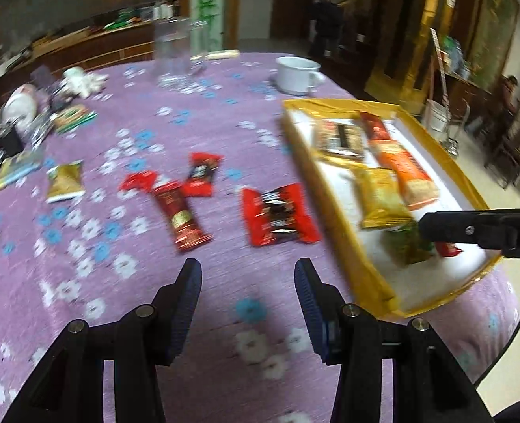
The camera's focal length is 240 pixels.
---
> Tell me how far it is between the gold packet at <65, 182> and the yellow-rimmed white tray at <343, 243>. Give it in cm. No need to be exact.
31 cm.
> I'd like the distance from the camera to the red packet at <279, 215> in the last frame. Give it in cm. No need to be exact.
23 cm.
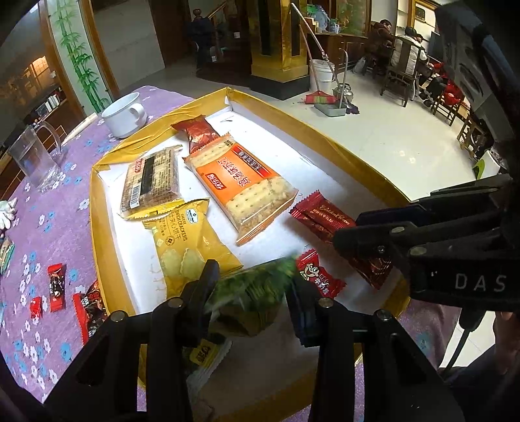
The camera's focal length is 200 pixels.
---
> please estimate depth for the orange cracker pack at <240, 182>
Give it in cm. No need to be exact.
18 cm.
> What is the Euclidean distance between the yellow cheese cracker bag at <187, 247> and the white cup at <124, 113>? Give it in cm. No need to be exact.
30 cm.
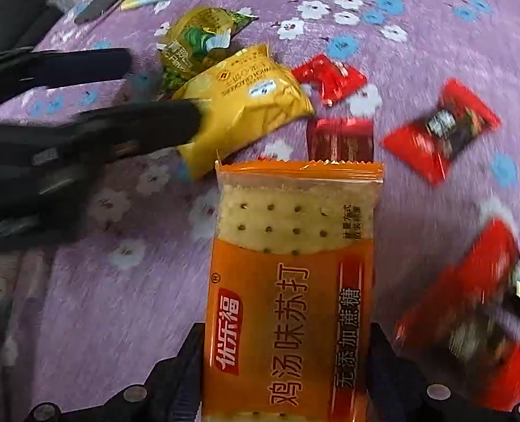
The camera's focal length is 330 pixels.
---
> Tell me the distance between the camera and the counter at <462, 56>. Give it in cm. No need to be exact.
17 cm.
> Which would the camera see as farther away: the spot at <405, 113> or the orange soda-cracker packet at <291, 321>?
The spot at <405, 113>.
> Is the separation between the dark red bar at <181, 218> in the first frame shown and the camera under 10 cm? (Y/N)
N.
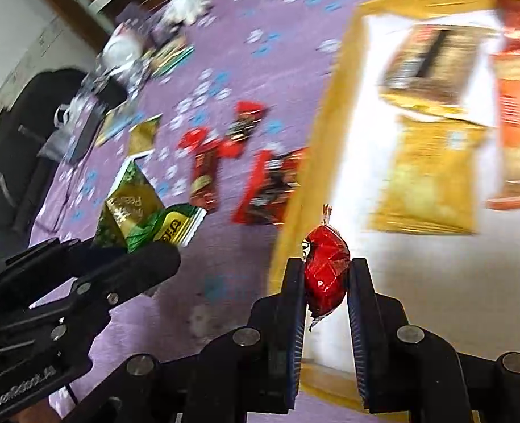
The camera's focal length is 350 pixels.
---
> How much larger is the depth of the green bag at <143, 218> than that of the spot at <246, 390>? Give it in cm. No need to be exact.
8 cm.
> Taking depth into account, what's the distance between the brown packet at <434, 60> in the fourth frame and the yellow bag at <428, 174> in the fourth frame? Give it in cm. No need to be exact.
11 cm.
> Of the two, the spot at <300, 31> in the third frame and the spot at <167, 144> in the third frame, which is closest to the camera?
The spot at <167, 144> in the third frame.
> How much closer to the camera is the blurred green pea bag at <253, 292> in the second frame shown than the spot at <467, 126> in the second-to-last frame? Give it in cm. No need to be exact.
6 cm.
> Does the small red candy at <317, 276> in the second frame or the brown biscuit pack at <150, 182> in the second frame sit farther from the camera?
The brown biscuit pack.
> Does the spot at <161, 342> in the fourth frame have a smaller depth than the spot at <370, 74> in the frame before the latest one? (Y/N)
N.
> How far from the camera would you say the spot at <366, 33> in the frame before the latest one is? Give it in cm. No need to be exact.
20 cm.
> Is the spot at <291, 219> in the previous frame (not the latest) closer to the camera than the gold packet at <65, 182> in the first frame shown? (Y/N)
Y.
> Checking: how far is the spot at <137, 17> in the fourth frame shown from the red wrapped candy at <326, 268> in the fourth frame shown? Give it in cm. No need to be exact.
67 cm.
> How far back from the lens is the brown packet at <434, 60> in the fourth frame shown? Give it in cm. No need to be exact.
22 cm.
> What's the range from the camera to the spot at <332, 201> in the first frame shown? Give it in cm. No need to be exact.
21 cm.
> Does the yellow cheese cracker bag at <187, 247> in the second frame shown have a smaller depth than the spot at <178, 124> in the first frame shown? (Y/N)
Y.
